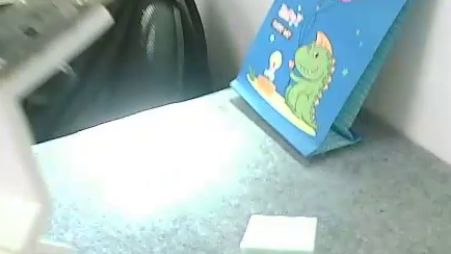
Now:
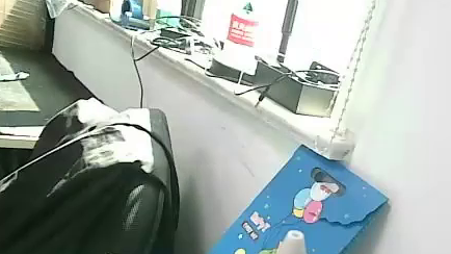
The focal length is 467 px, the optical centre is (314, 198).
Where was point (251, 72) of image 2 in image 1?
out of view
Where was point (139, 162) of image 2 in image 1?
out of view
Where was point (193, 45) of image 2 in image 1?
out of view
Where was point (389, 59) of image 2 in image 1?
out of view
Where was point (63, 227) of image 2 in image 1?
[88, 71]
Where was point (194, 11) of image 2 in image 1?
out of view
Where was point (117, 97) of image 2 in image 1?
out of view
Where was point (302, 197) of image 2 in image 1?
out of view
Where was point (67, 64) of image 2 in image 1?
out of view
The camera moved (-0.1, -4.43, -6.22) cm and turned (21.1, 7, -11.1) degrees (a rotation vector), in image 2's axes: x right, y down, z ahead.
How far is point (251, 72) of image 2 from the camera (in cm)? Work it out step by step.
Match in image 1: out of view, so can't triangulate
Estimated depth ≈ 79.7 cm
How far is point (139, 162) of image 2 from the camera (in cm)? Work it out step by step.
Match in image 1: out of view, so can't triangulate
Estimated depth ≈ 70.6 cm
